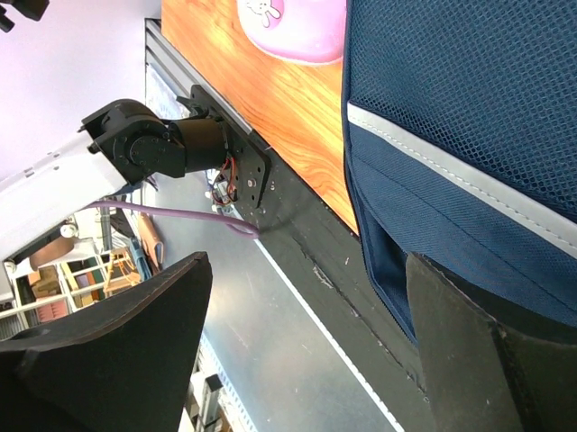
Operator: How far back from the surface at x=22, y=240 is the surface at x=205, y=373 along the optical axis? (Unit: cm)
Robot: ~43.2 centimeters
Operator: How far back from the surface at x=471, y=130 is the surface at x=0, y=290 along the optical axis? (Unit: cm)
Robot: ~62.7 centimeters
Operator: How far back from the surface at x=533, y=112 is the surface at x=129, y=92 along the optical axis? (Unit: cm)
Robot: ~59.0 centimeters
Operator: Is the surface at x=464, y=182 less than 25 centimeters from the camera?
Robot: yes
Operator: How much distance lies between the surface at x=205, y=373 and the surface at x=0, y=290, point to point? (Unit: cm)
Robot: ~42.5 centimeters
Operator: How far is the surface at x=533, y=112 to the surface at x=129, y=92? (Unit: cm)
Robot: ~71.9 centimeters
